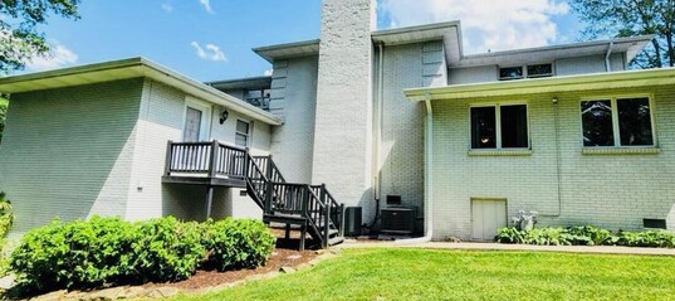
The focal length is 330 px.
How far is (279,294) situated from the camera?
4.55 metres

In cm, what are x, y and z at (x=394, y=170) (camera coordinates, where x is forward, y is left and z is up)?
(1096, -193, -68)

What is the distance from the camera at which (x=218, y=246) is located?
20.3ft

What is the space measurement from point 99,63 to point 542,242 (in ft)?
35.0

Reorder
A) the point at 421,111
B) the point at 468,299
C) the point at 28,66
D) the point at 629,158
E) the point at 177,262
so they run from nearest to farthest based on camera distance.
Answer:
1. the point at 468,299
2. the point at 177,262
3. the point at 629,158
4. the point at 421,111
5. the point at 28,66

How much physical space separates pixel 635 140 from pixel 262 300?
9.16 m

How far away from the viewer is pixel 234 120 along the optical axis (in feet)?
35.4

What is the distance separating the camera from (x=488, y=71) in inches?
477

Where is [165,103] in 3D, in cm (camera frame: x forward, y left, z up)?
(850, 423, 115)

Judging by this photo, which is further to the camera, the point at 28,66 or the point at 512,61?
the point at 28,66

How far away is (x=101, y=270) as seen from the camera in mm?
5383

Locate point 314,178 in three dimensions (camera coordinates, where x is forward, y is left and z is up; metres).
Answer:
(11.49, 0.75, -0.96)

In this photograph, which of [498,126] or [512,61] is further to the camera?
[512,61]

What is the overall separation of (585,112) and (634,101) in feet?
3.58

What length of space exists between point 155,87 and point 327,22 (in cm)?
672

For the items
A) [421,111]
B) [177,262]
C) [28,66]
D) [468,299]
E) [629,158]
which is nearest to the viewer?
[468,299]

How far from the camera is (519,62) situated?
11670mm

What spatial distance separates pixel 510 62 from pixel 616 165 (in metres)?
5.52

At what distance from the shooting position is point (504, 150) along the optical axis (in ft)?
27.9

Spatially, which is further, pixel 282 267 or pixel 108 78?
pixel 108 78

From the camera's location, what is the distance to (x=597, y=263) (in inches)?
205

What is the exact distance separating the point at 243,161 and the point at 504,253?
6.41m

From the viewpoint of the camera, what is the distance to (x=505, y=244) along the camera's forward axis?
23.9ft
